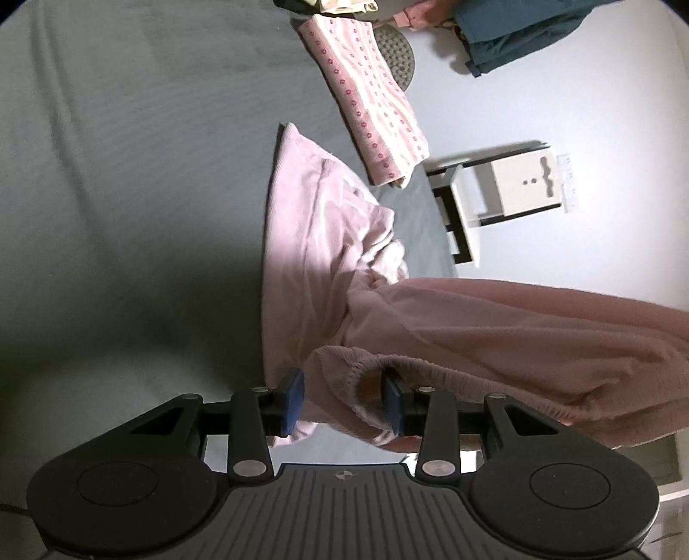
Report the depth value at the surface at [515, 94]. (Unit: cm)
Approx. 121.8 cm
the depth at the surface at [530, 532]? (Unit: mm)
Approx. 36 mm
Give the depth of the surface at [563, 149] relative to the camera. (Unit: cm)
Approx. 127.6 cm
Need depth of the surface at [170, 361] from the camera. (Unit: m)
Approx. 0.156 m
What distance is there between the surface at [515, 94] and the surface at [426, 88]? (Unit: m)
Approx. 0.483 m
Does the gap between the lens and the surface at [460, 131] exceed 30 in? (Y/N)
Y
